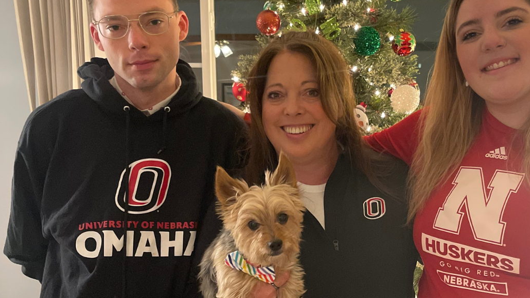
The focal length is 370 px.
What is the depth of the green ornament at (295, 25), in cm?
265.6
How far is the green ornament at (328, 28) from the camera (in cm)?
262.9
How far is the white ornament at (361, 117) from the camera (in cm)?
251.9
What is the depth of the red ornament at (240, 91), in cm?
263.3
